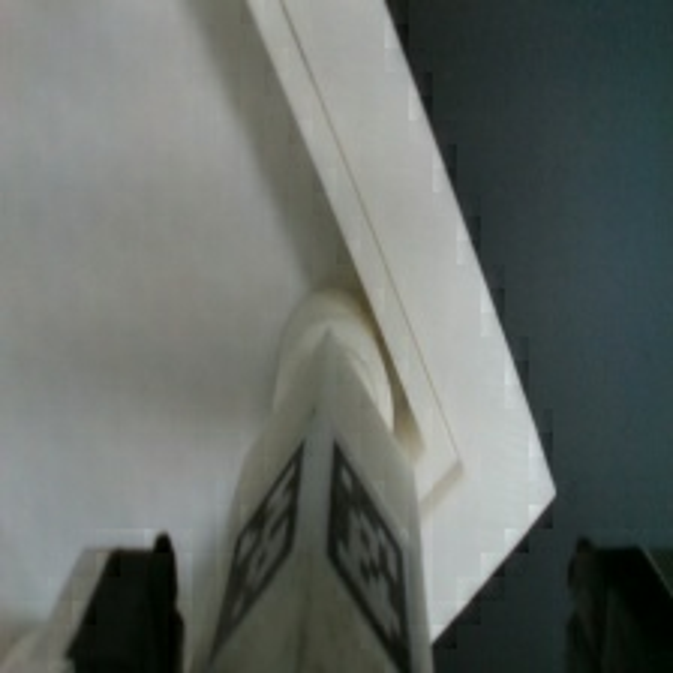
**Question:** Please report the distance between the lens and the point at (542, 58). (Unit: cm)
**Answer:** 14.9 centimetres

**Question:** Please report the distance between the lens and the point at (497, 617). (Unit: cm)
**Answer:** 17.5 centimetres

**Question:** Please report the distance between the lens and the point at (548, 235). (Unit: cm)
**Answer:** 15.6 centimetres

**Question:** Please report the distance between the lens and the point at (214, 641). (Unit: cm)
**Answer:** 7.7 centimetres

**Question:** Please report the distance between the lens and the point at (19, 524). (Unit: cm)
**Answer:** 15.6 centimetres

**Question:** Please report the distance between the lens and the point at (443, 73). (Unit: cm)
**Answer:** 14.7 centimetres

